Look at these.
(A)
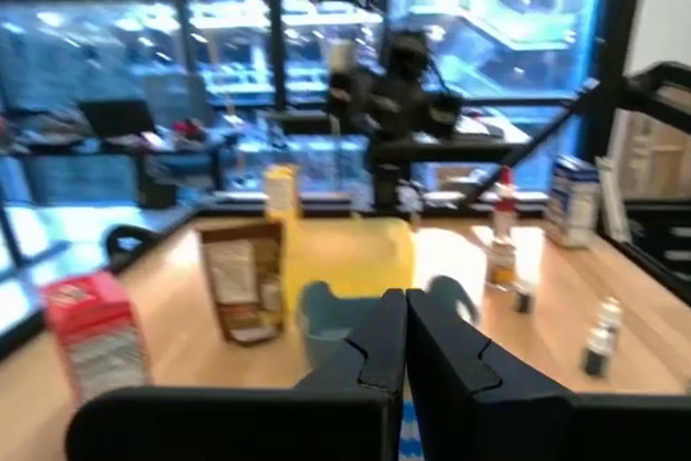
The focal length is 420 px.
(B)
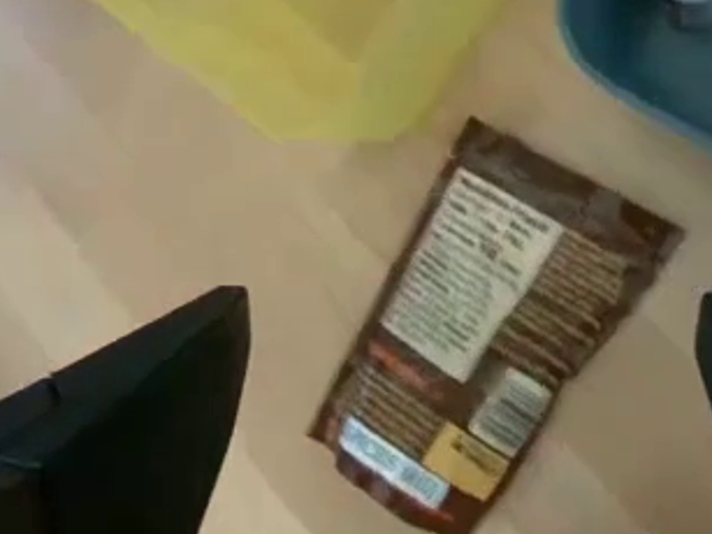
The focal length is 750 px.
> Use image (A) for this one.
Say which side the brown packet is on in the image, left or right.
Left
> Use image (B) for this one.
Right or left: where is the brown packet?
Right
